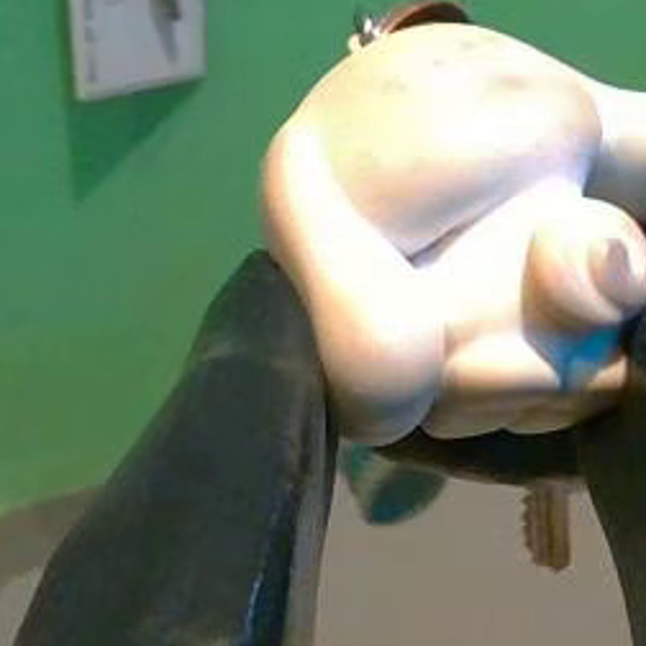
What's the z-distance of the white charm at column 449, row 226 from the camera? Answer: 9.2 cm from the camera.
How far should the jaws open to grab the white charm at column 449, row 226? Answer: It measures about 3.6 cm.
